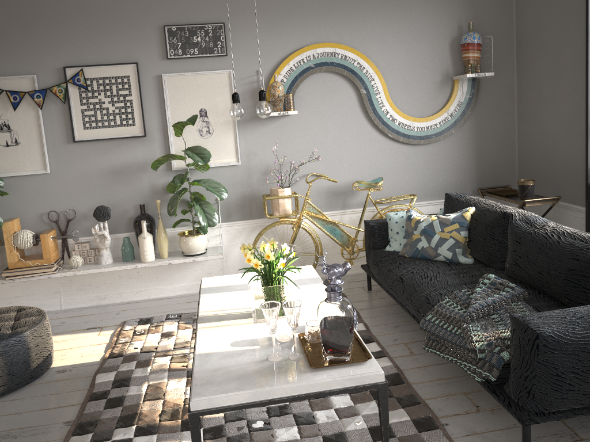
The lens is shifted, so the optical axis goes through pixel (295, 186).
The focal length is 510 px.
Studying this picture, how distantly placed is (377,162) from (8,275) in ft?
10.4

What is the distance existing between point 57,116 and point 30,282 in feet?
4.62

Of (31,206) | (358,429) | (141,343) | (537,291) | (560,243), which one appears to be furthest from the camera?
(31,206)

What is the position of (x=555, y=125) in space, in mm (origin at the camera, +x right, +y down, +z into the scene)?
(2154, -501, 4222)

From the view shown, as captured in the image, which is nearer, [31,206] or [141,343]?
[141,343]

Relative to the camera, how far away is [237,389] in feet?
6.02

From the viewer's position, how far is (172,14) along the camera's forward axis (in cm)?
418

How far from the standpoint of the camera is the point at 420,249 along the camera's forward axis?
3.54 m

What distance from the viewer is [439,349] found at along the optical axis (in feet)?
8.33

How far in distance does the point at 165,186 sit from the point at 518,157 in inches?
128

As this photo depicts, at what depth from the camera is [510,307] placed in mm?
2487

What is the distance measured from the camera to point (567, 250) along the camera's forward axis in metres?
2.54

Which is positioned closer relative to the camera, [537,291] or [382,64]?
[537,291]

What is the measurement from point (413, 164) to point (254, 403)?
324 cm

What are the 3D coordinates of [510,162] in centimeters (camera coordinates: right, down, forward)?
(203, -23, 480)

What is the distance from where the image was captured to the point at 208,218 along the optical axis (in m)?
4.10

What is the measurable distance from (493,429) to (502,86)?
10.8ft

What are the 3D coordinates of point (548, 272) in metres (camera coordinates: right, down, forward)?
(1.30, 0.44, 2.60)

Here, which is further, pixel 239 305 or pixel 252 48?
pixel 252 48

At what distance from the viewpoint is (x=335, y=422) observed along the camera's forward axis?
7.93ft

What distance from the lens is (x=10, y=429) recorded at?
2.59 m

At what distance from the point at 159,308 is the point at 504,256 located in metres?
2.66

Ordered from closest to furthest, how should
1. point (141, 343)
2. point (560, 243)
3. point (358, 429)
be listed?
point (358, 429) → point (560, 243) → point (141, 343)
